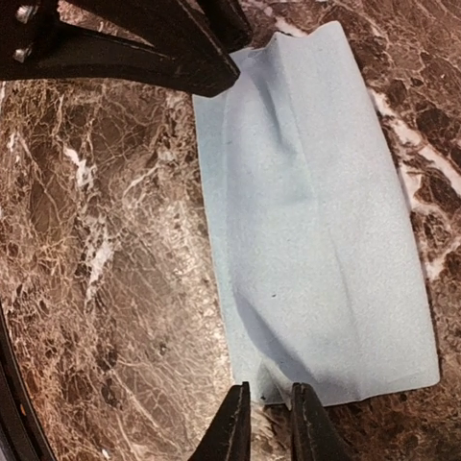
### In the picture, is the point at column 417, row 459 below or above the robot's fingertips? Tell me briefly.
The point at column 417, row 459 appears below the robot's fingertips in the picture.

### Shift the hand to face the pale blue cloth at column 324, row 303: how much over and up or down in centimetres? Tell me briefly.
The move is 1.7 centimetres to the right and 2.1 centimetres up.

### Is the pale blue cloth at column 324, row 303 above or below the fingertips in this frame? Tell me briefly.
The pale blue cloth at column 324, row 303 appears above the fingertips in the frame.

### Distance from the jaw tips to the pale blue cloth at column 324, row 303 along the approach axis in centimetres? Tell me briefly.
2.2 centimetres or so.

